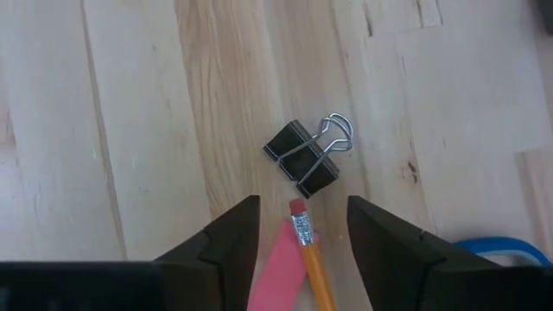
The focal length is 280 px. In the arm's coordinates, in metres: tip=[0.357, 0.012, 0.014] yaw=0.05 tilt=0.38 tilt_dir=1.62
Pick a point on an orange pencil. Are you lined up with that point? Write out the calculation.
Orange pencil: at (298, 211)
Spot straight below the gripper: (299, 196)
Error right in the picture: about 0.000 m
Error up in the picture: about -0.006 m
Picture right, in the arm's axes = (cos(yaw), sin(yaw)) = (cos(0.05), sin(0.05)) = (0.999, 0.050)
Picture up, in the arm's axes = (-sin(yaw), cos(yaw)) = (-0.050, 0.999)
Move = error right * picture right + error up * picture up = 0.000 * (0.999, 0.050) + (-0.006) * (-0.050, 0.999) = (0.000, -0.006) m
Target = tip + move = (0.357, 0.012) + (0.000, -0.006) = (0.357, 0.006) m
Distance to move = sqrt(0.000^2 + (-0.006)^2) = 0.006 m
Lined up (within 0.02 m)? 0.006 < 0.02, so yes
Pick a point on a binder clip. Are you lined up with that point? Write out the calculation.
Binder clip: at (292, 149)
Spot straight below the gripper: (299, 196)
Error right in the picture: about -0.004 m
Error up in the picture: about 0.022 m
Picture right, in the arm's axes = (cos(yaw), sin(yaw)) = (cos(0.05), sin(0.05)) = (0.999, 0.050)
Picture up, in the arm's axes = (-sin(yaw), cos(yaw)) = (-0.050, 0.999)
Move = error right * picture right + error up * picture up = -0.004 * (0.999, 0.050) + 0.022 * (-0.050, 0.999) = (-0.005, 0.022) m
Target = tip + move = (0.357, 0.012) + (-0.005, 0.022) = (0.352, 0.034) m
Distance to move = sqrt((-0.005)^2 + 0.022^2) = 0.023 m
Lined up (within 0.02 m)? 0.023 >= 0.02, so no
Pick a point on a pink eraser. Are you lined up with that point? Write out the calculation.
Pink eraser: at (275, 290)
Spot straight below the gripper: (299, 196)
Error right in the picture: about -0.011 m
Error up in the picture: about -0.043 m
Picture right, in the arm's axes = (cos(yaw), sin(yaw)) = (cos(0.05), sin(0.05)) = (0.999, 0.050)
Picture up, in the arm's axes = (-sin(yaw), cos(yaw)) = (-0.050, 0.999)
Move = error right * picture right + error up * picture up = -0.011 * (0.999, 0.050) + (-0.043) * (-0.050, 0.999) = (-0.009, -0.044) m
Target = tip + move = (0.357, 0.012) + (-0.009, -0.044) = (0.348, -0.032) m
Distance to move = sqrt((-0.009)^2 + (-0.044)^2) = 0.045 m
Lined up (within 0.02 m)? 0.045 >= 0.02, so no
